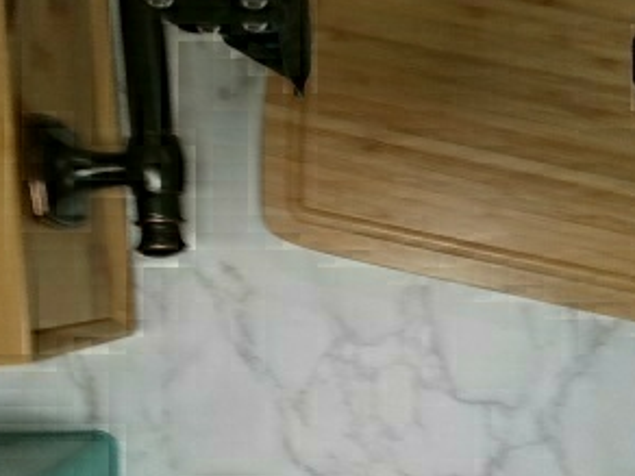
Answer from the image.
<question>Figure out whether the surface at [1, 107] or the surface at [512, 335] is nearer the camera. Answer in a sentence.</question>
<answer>Between the surface at [512, 335] and the surface at [1, 107], the one closer to the camera is the surface at [1, 107].</answer>
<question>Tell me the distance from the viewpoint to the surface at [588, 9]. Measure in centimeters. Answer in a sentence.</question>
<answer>The surface at [588, 9] appears at a camera distance of 37.6 centimetres.</answer>
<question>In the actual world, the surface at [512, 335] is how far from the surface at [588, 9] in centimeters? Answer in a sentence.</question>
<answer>Taking depth into account, the surface at [512, 335] and the surface at [588, 9] are 19.2 centimetres apart.</answer>
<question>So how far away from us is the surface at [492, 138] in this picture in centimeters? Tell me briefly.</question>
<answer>The depth at the surface at [492, 138] is 38.0 centimetres.</answer>
